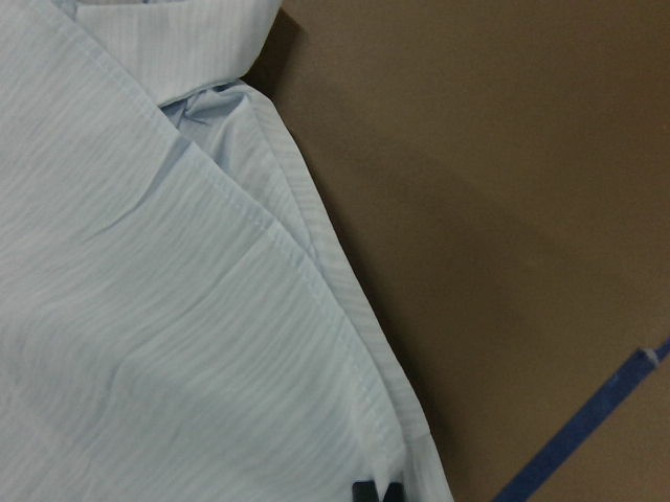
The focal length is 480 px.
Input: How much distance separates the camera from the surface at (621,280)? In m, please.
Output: 0.20 metres
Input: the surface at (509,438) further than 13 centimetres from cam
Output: Yes
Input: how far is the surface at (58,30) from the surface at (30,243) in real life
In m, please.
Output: 0.10 metres
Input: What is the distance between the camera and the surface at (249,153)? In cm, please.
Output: 22 centimetres
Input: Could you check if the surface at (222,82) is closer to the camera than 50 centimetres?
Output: Yes
